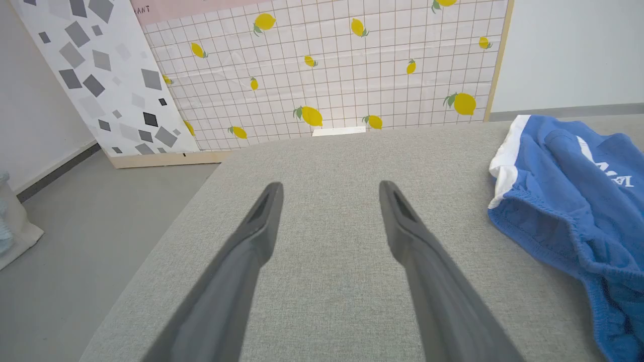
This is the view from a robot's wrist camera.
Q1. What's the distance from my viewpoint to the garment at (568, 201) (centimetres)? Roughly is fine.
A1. Around 23 cm.

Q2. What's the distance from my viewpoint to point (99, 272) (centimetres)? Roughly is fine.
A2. Around 78 cm.

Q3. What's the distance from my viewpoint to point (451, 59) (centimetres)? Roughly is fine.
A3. Around 83 cm.

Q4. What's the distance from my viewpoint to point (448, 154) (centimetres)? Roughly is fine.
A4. Around 38 cm.

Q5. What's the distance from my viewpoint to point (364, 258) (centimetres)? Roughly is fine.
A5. Around 25 cm.

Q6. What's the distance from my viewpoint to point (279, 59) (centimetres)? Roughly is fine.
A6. Around 88 cm.

